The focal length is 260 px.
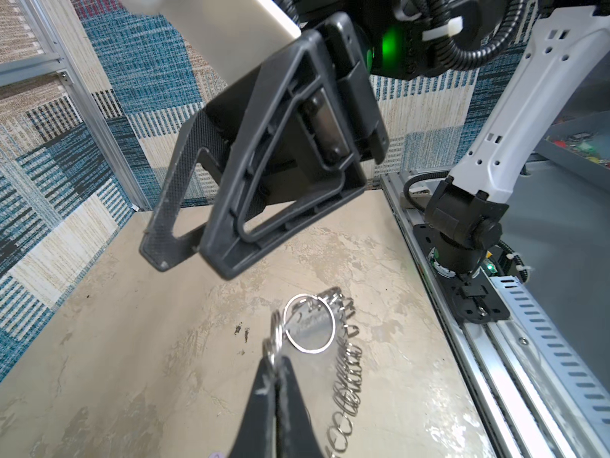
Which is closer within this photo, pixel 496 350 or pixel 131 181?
pixel 496 350

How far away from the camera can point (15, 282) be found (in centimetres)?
42.3

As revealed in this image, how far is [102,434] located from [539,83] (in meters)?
0.662

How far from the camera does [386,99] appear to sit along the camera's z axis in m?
0.594

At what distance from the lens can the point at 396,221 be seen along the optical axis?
22.89 inches

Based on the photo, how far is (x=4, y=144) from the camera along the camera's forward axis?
0.414 m

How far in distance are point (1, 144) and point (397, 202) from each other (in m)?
0.804

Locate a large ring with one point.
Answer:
(311, 323)

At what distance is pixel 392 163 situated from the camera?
2.273ft

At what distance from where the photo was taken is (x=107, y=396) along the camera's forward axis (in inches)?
13.90

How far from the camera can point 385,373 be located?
360 millimetres

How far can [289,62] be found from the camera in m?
0.093

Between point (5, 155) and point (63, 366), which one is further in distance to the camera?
point (5, 155)

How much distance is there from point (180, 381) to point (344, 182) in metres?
0.392

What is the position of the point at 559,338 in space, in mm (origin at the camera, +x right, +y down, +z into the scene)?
(328, 133, 380)

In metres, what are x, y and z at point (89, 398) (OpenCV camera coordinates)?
(-0.321, 0.237, 0.353)

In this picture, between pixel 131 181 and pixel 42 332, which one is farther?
pixel 131 181

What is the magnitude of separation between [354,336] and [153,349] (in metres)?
0.323
